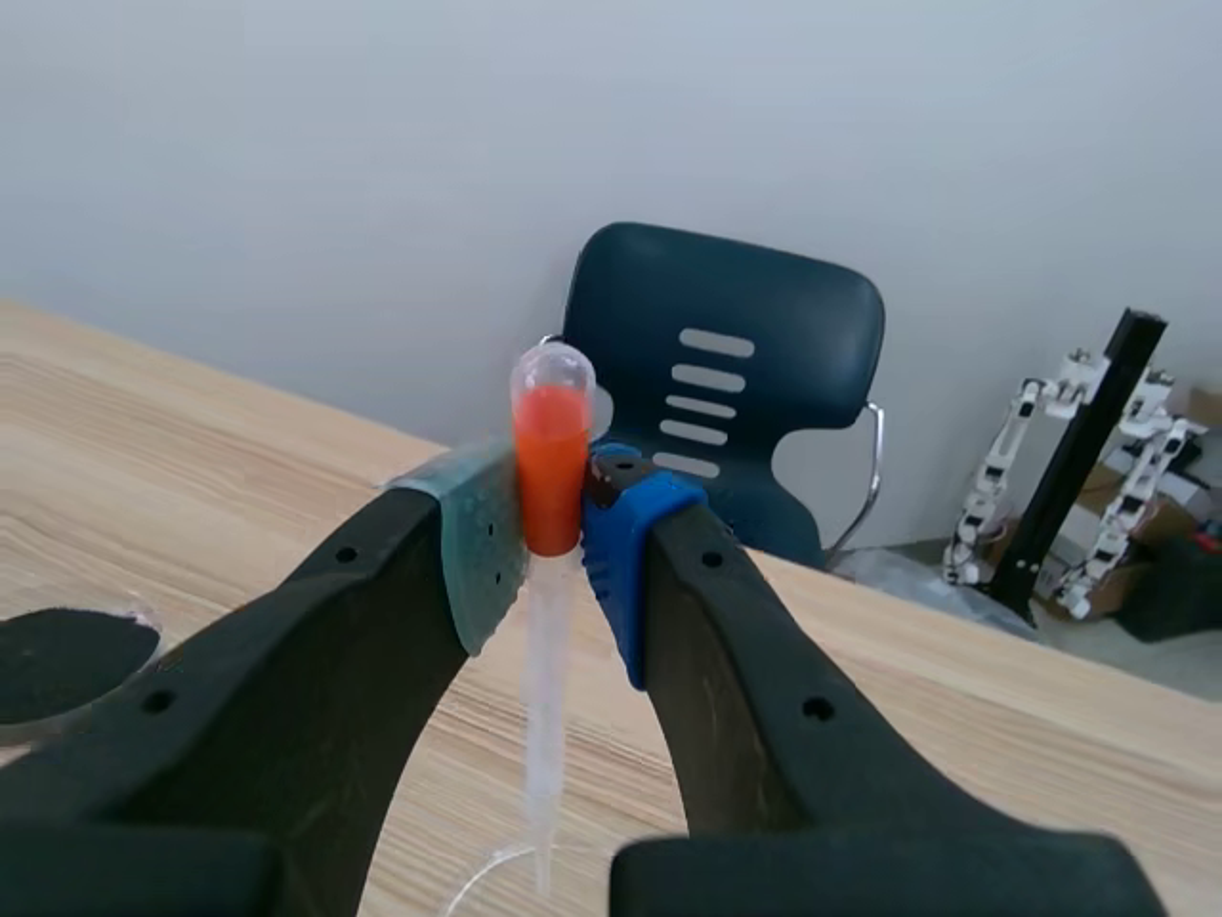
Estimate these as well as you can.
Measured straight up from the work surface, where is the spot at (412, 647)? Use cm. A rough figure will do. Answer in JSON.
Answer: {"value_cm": 22}
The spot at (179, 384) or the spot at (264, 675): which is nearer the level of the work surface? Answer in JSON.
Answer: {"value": "spot at (179, 384)"}
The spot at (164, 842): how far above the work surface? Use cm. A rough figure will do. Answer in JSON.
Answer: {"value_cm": 24}
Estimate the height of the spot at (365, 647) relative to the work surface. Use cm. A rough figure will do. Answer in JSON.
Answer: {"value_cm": 22}
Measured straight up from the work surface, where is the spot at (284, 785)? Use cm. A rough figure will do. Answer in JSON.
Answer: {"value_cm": 22}
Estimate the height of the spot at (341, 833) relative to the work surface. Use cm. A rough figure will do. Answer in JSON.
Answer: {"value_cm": 21}
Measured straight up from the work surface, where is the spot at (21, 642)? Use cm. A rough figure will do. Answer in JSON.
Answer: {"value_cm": 0}
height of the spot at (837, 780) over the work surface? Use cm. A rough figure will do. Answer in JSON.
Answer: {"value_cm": 24}
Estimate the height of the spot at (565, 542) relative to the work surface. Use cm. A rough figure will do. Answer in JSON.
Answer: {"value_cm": 22}
